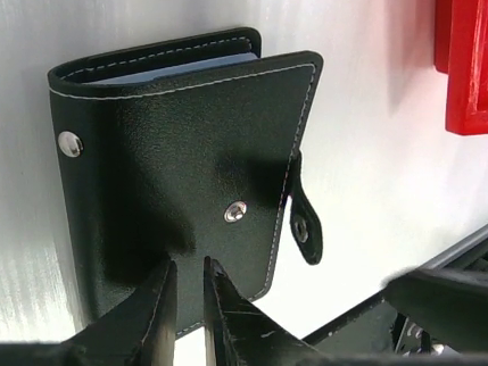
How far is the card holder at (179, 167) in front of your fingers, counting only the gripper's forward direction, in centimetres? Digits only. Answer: 1.0
